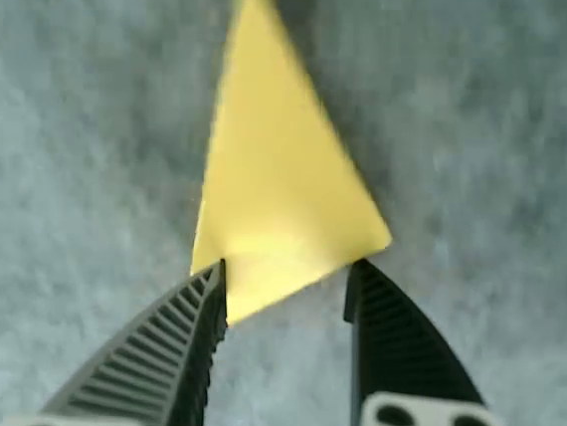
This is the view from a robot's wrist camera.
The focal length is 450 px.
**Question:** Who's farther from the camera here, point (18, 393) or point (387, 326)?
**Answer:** point (18, 393)

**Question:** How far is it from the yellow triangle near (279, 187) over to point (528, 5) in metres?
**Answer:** 0.07 m

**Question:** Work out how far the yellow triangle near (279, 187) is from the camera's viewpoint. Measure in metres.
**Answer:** 0.12 m

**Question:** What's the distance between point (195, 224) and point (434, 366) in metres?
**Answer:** 0.07 m

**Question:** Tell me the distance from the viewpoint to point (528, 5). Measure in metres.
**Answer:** 0.10 m

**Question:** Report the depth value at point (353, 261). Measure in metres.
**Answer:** 0.13 m

